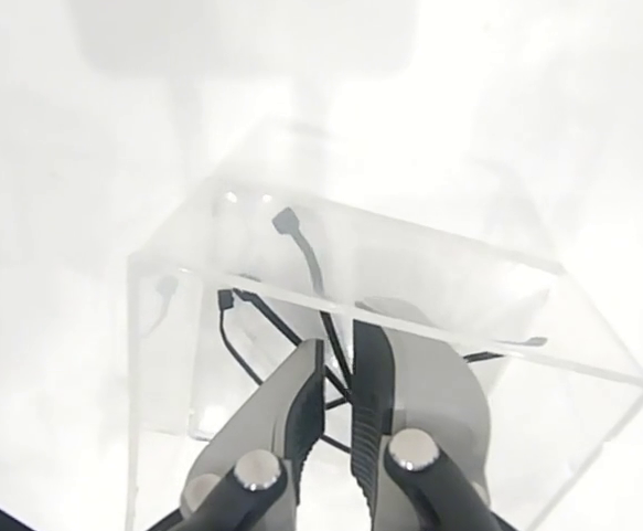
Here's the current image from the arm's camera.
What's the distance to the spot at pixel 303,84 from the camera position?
10.9 cm.

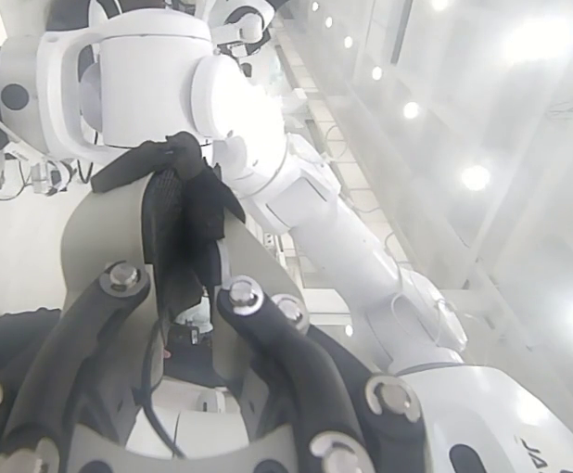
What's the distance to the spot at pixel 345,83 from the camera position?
658.1 cm.

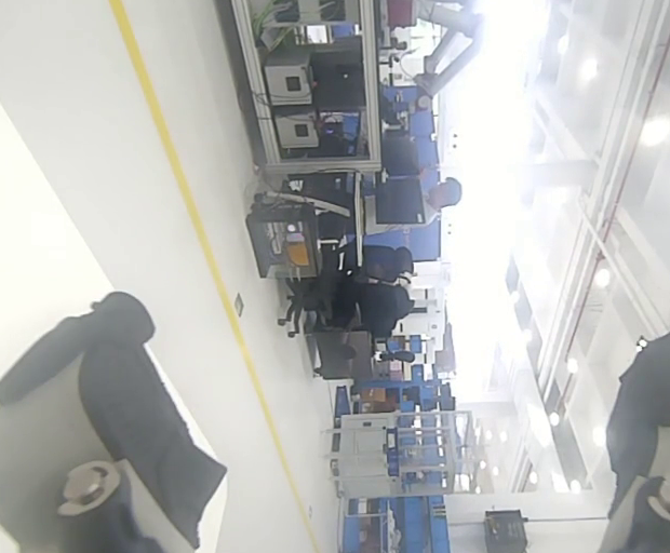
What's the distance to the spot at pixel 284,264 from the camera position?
356.4 cm.

